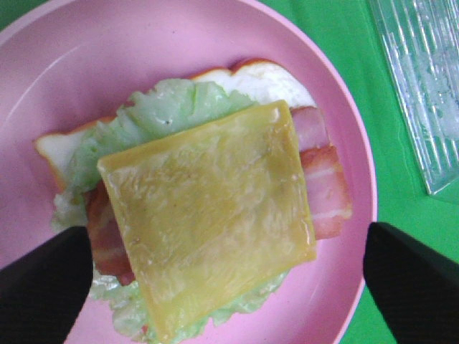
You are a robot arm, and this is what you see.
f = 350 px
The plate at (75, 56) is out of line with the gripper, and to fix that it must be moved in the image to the right.
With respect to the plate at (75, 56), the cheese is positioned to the right in the frame.
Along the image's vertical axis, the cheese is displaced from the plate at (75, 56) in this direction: down.
